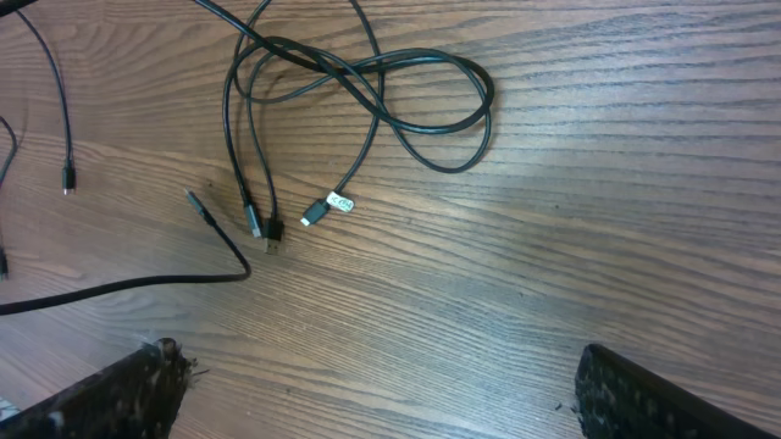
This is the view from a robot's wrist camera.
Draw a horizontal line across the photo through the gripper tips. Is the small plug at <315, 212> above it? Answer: Yes.
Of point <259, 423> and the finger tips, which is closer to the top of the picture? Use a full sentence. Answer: The finger tips are nearer the top of the picture than point <259, 423>.
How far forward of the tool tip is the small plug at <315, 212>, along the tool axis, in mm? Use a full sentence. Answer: The small plug at <315, 212> lies ahead of the gripper tips, along the gripper axis, by 218 mm.
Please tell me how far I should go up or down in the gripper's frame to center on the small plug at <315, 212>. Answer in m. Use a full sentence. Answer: The gripper's vertical error to the small plug at <315, 212>, expressed in its own frame, is 0.057 m down.
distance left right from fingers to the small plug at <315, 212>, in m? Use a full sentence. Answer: Compared with the fingertips, the small plug at <315, 212> sits off to the side by 0.059 m left.
